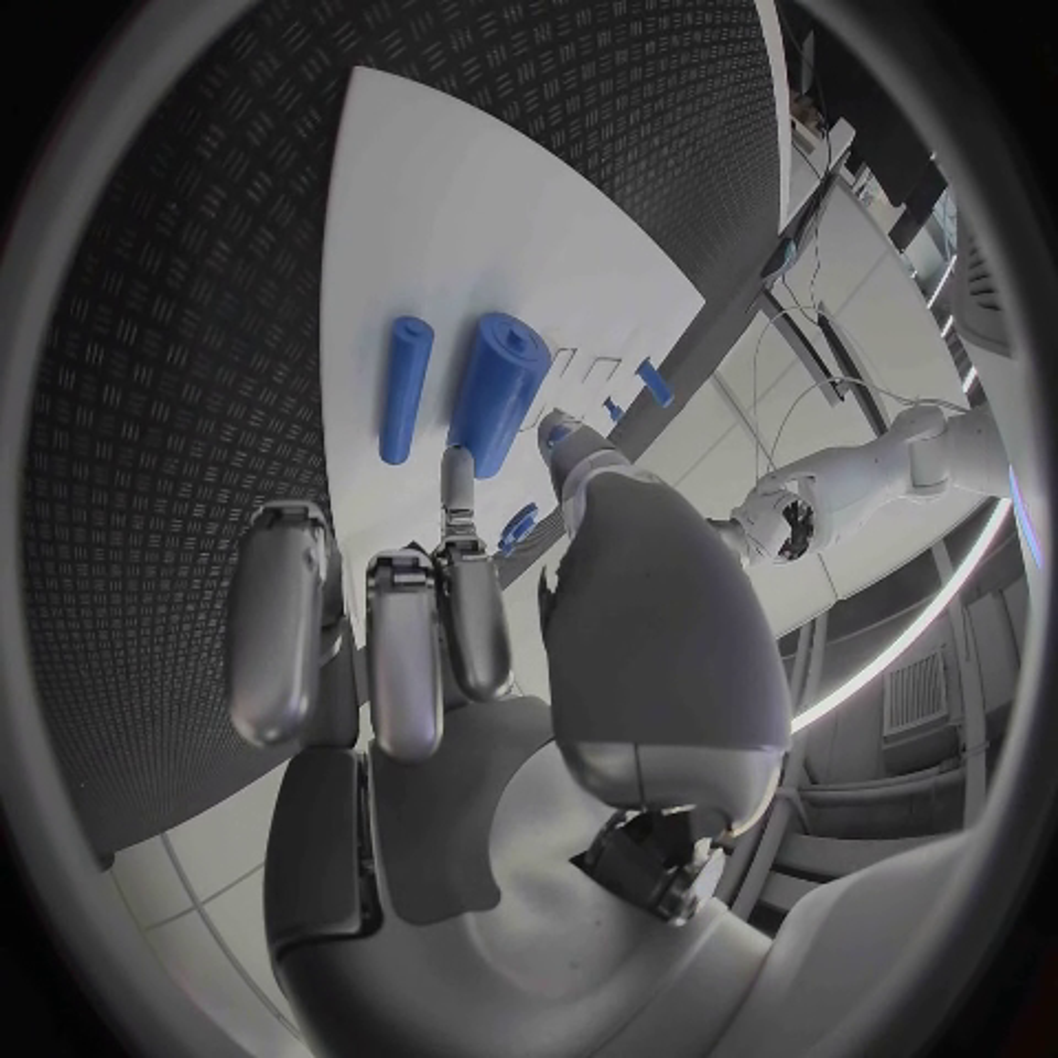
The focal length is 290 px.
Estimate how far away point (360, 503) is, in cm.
14.3
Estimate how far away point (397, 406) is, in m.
0.098
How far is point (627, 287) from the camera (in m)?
0.163
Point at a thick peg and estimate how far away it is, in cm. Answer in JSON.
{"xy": [494, 391], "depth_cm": 11.3}
